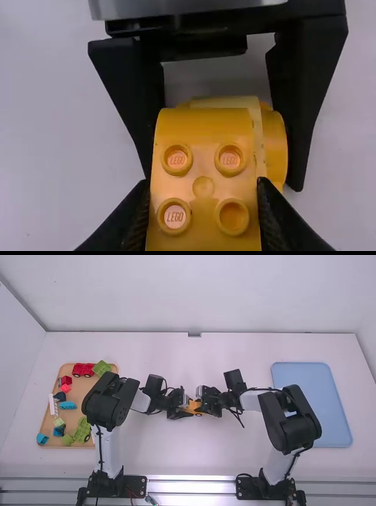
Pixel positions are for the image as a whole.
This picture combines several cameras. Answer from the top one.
<question>I want to know the distance between the gripper fingertips and the studded cab block seen at (203, 187).</question>
<answer>11 mm</answer>
